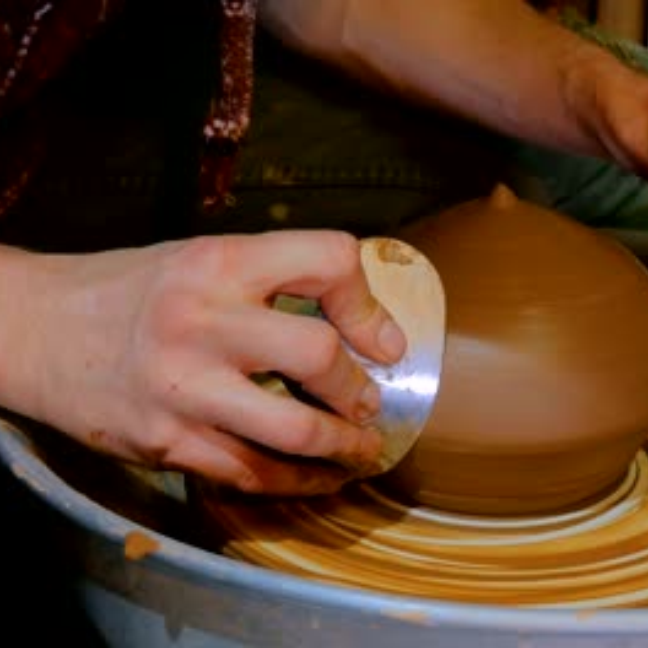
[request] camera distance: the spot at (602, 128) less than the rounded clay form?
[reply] nope
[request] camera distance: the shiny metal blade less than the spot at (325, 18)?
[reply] yep
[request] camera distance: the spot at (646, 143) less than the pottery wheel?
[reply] nope
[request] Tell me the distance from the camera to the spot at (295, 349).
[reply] 88.3 cm
